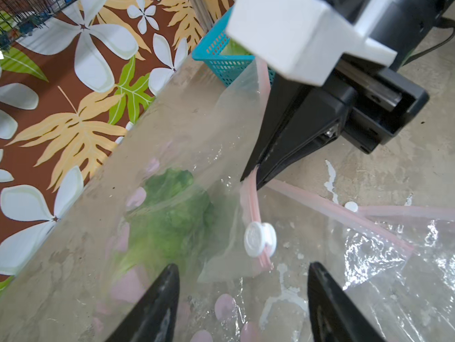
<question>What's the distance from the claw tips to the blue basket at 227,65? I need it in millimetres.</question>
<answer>about 428 mm</answer>
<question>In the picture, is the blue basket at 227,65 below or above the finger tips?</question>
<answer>above</answer>
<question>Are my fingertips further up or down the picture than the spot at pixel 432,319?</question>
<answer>up</answer>
